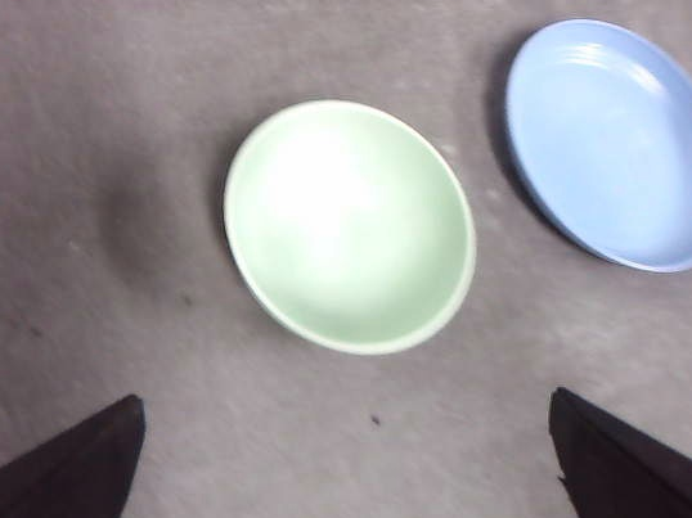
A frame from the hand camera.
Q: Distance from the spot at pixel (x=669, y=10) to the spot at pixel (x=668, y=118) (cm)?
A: 13.7cm
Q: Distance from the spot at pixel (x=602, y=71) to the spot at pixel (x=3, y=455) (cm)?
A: 47.6cm
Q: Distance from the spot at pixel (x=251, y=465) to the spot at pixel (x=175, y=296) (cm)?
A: 9.9cm
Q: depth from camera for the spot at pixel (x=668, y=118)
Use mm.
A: 468mm
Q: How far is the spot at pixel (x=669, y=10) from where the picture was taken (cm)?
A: 53.5cm
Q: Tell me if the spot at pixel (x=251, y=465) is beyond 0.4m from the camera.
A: no
